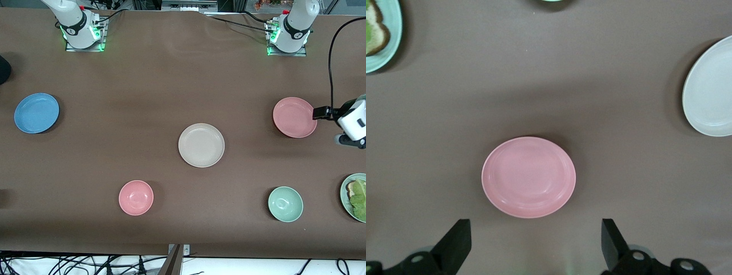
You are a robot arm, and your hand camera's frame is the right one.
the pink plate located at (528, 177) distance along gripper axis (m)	0.323
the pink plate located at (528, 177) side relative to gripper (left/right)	left
